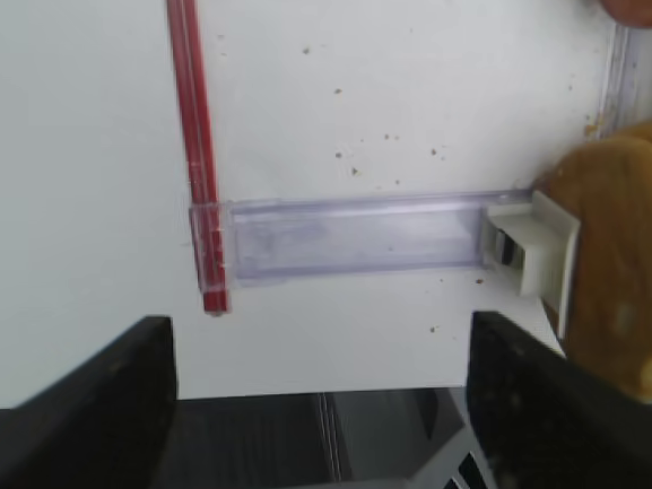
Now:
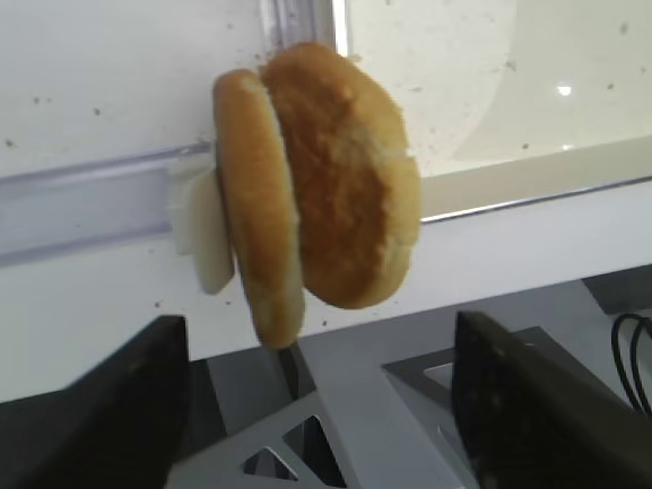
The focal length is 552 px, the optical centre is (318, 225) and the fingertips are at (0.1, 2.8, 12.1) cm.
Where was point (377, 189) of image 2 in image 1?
out of view
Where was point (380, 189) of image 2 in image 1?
out of view
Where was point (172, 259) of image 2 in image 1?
[458, 291]
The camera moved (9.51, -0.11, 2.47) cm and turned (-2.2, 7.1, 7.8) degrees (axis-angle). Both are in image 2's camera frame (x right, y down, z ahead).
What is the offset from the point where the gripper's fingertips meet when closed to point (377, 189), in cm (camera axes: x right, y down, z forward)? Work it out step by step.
Match in image 1: out of view, so can't triangulate
Depth ≈ 15.1 cm
Right of the camera = (x − centre x) × depth ÷ focal length = (377 − 318) × 15.1 ÷ 552 = 1.6 cm
Down from the camera = (y − centre y) × depth ÷ focal length = (189 − 225) × 15.1 ÷ 552 = -1.0 cm
Offset = (right, down, depth) − fingertips = (1.6, -1.0, 15.1) − (0.1, 2.8, 12.1) = (1.5, -3.8, 3.0) cm
Would closing now pinch that exact spot? no
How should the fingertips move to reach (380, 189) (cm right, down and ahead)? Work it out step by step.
Match in image 1: out of view, so can't triangulate
Depth ≈ 15.0 cm
Right of the camera = (x − centre x) × depth ÷ focal length = (380 − 318) × 15.0 ÷ 552 = 1.7 cm
Down from the camera = (y − centre y) × depth ÷ focal length = (189 − 225) × 15.0 ÷ 552 = -1.0 cm
Offset = (right, down, depth) − fingertips = (1.7, -1.0, 15.0) − (0.1, 2.8, 12.1) = (1.6, -3.8, 2.9) cm
Would closing now pinch that exact spot? no
